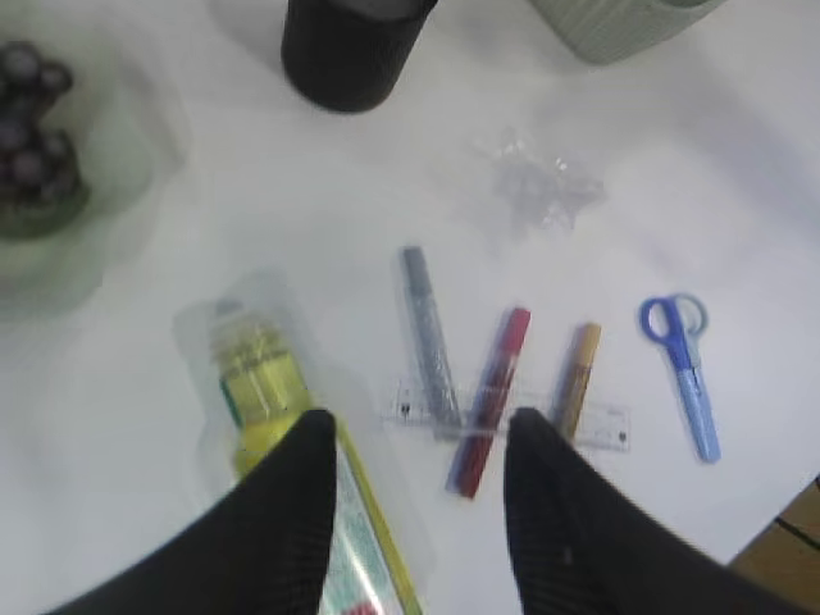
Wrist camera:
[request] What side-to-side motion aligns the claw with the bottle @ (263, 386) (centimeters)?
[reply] 7.9 centimeters left
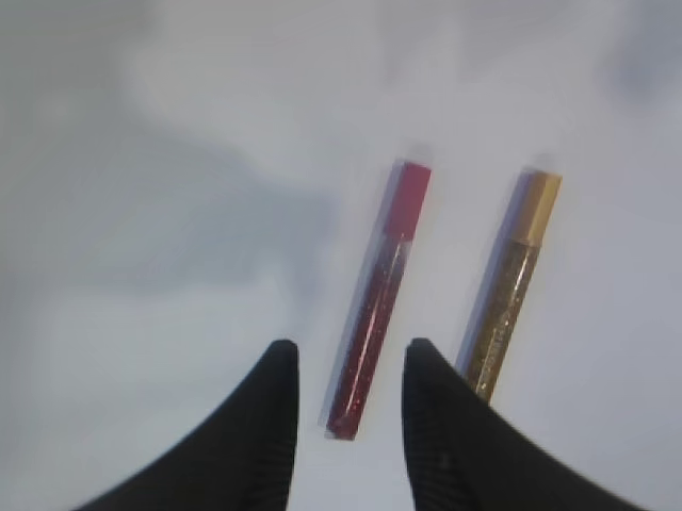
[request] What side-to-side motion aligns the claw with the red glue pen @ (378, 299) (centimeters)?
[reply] 1.3 centimeters right
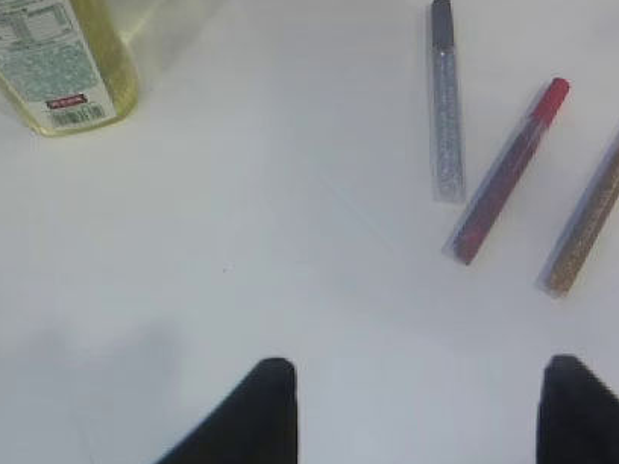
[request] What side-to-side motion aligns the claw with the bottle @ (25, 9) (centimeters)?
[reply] 16.0 centimeters left
